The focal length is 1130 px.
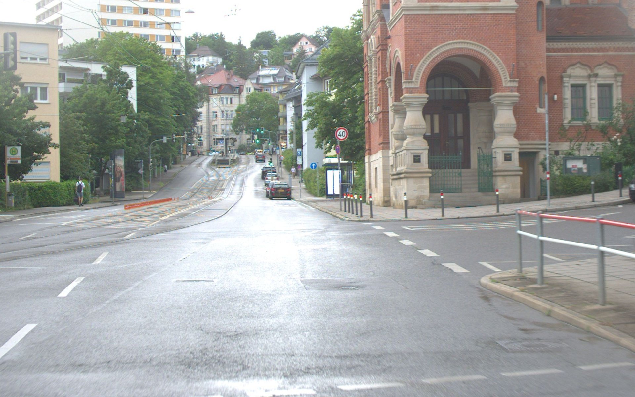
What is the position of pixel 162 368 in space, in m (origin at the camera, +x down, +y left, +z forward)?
(1.39, 1.23, 9.12)

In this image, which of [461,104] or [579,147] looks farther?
[461,104]

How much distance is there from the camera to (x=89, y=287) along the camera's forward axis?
15782 mm

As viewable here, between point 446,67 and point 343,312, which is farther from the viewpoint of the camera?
point 446,67

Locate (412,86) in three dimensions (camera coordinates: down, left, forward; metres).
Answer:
(-4.59, -4.16, 48.53)

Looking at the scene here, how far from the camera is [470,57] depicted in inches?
1902

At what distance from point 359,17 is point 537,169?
24997 millimetres

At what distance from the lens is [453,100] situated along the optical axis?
4922 cm

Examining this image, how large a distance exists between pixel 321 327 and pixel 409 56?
35.4 meters

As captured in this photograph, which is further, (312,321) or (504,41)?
(504,41)

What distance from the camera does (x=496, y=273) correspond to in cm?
1750

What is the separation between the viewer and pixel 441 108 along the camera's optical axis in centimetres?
4919

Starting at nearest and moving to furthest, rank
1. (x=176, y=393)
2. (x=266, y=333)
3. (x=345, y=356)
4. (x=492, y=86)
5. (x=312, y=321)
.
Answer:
(x=176, y=393)
(x=345, y=356)
(x=266, y=333)
(x=312, y=321)
(x=492, y=86)

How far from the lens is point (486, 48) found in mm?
44985

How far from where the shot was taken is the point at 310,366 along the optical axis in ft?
30.2

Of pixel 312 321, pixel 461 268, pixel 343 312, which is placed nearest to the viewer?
pixel 312 321

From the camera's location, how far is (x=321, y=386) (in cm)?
838

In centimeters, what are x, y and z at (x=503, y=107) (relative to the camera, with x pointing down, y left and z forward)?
(-370, -809, 4865)

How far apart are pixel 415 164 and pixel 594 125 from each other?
31.0 ft

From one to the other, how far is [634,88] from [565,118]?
3.32 m

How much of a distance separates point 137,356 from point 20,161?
185 ft

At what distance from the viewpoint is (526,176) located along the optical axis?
148 feet

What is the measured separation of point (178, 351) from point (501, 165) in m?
36.1
